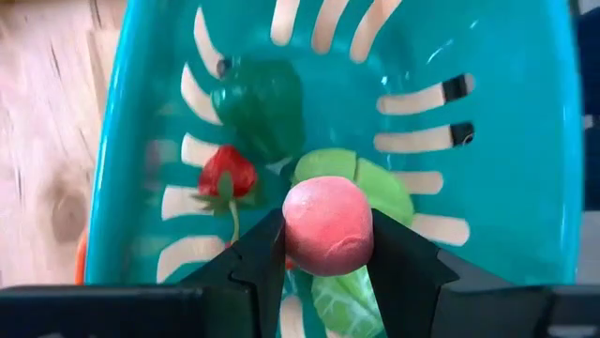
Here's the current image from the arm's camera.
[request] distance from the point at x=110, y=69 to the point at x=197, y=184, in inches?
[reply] Roughly 3.5 inches in a straight line.
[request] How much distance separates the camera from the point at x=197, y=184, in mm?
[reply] Roughly 158 millimetres.
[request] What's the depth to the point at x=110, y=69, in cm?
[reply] Roughly 17.4 centimetres from the viewpoint.
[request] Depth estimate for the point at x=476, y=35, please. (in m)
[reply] Roughly 0.155 metres from the viewpoint.
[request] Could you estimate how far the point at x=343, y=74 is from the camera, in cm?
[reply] That's 20.7 centimetres.
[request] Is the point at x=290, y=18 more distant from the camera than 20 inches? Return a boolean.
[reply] false
